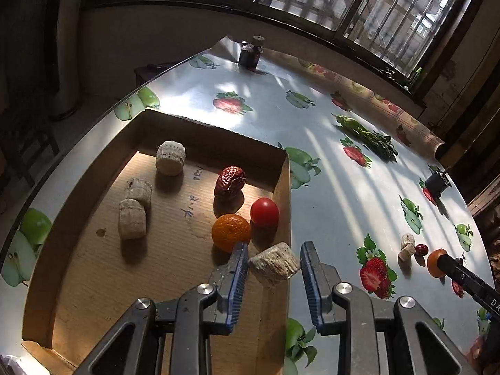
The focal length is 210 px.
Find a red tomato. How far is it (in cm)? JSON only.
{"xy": [264, 212], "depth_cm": 21.5}
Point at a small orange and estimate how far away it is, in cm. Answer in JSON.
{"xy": [230, 229], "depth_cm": 18.0}
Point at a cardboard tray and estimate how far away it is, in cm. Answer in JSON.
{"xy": [99, 265], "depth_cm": 13.5}
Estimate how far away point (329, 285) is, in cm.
8.1
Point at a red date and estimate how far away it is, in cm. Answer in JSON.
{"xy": [232, 179], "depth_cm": 22.3}
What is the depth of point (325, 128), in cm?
43.9
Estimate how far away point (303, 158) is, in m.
0.34
